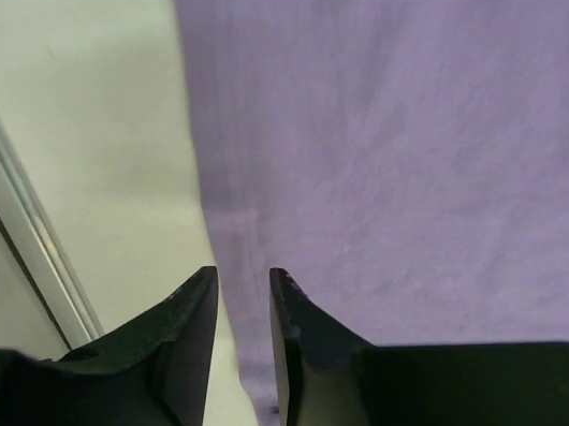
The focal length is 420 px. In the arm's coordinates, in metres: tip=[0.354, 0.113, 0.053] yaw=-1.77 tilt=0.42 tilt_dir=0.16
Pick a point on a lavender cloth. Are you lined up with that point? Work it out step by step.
Lavender cloth: pixel (398, 122)
Going straight down, the gripper lands at: (259, 222)
Offset right in the picture: about 0.054 m
Offset up in the picture: about 0.047 m
Picture right, in the arm's axes = (cos(yaw), sin(yaw)) = (cos(-1.77), sin(-1.77)) = (-0.198, -0.980)
Picture up, in the arm's axes = (-sin(yaw), cos(yaw)) = (0.980, -0.198)
Move = offset right * picture right + offset up * picture up = 0.054 * (-0.198, -0.980) + 0.047 * (0.980, -0.198) = (0.035, -0.062) m
Target = tip + move = (0.354, 0.113) + (0.035, -0.062) = (0.389, 0.051) m
Length of the move = sqrt(0.035^2 + (-0.062)^2) = 0.071 m
Lined up (within 0.02 m)? 0.071 >= 0.02, so no
